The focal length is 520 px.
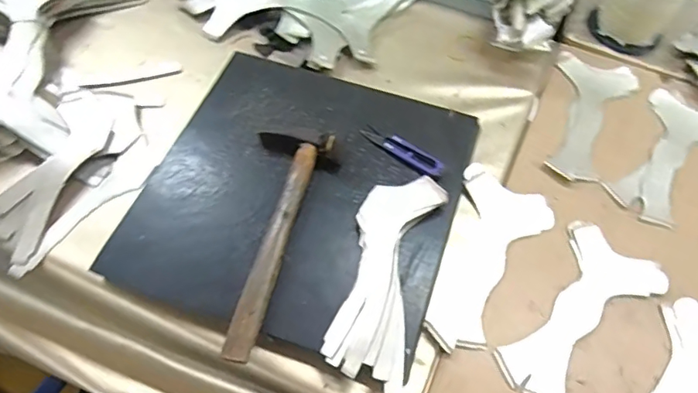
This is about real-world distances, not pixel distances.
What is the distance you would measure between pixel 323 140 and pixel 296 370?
219 millimetres

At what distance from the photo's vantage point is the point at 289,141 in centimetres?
53.3

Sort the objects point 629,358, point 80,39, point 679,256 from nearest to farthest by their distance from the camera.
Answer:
point 629,358 < point 679,256 < point 80,39

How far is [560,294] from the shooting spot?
0.495 metres

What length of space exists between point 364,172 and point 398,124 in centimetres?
7.4

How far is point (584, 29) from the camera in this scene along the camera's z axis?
67.6 centimetres

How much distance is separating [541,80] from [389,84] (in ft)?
0.612

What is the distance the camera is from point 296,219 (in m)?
0.497

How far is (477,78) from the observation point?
2.093 feet

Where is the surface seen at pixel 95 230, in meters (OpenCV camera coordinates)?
(-0.255, 0.034, 0.524)

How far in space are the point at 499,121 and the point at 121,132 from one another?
0.420 meters

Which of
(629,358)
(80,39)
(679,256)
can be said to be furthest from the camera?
(80,39)

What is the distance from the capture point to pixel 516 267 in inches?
20.11

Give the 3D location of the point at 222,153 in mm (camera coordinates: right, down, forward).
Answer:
(-132, -45, 545)

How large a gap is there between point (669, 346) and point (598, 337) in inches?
2.46

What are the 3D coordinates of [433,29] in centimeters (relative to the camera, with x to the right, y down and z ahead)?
(10.8, -21.3, 66.6)

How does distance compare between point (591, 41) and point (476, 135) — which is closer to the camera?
point (476, 135)

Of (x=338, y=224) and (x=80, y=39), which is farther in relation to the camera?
(x=80, y=39)

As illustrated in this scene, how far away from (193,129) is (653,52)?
1.872 feet

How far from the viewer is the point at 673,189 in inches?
21.89

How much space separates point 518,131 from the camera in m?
0.596

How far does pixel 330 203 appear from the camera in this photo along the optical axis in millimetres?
511

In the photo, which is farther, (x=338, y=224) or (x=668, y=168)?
(x=668, y=168)
